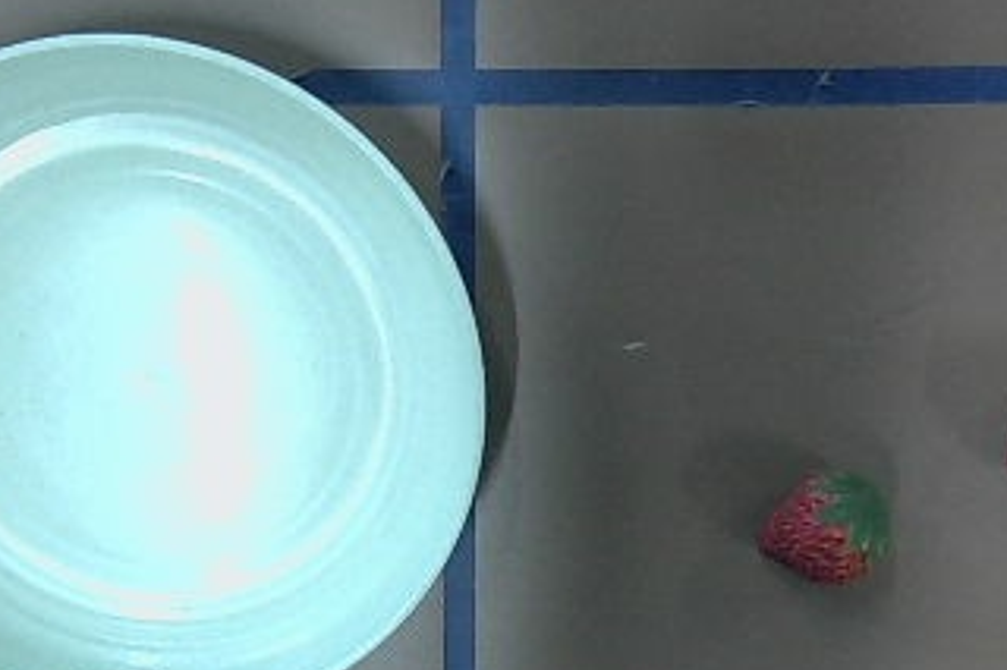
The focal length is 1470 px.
range to the plate seen at (133, 385) - 0.423 meters.
the strawberry seen at (832, 526) grasp width - 0.029 meters.
